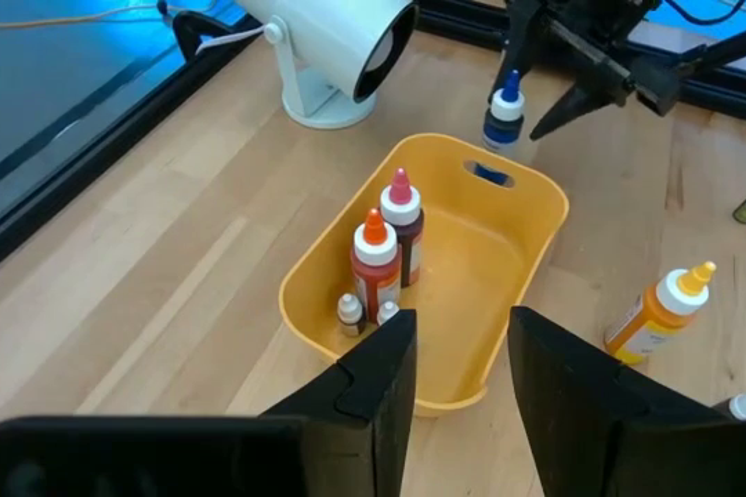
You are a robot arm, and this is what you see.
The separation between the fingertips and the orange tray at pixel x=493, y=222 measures 0.305 metres.
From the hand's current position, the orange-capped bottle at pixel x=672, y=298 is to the right.
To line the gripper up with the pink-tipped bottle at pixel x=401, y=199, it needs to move 0.027 metres to the left.
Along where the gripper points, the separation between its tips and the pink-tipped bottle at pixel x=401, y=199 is 0.196 metres.
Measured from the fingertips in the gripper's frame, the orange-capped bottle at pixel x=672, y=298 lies 0.147 metres to the right, 0.069 metres down and 0.161 metres forward.
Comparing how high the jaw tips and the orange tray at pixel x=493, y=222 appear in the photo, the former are lower.
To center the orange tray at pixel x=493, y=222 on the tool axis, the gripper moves 0.051 metres to the right and 0.058 metres down.
